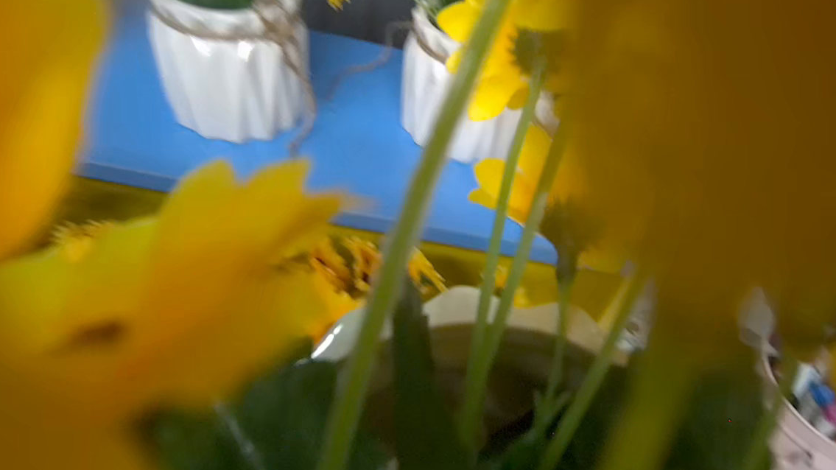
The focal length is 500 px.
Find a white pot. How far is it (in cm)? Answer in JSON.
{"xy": [233, 57], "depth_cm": 30.2}
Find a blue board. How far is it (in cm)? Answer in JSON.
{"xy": [139, 152], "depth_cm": 31.4}
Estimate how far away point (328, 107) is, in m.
0.39
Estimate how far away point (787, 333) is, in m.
0.07
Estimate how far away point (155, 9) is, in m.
0.30
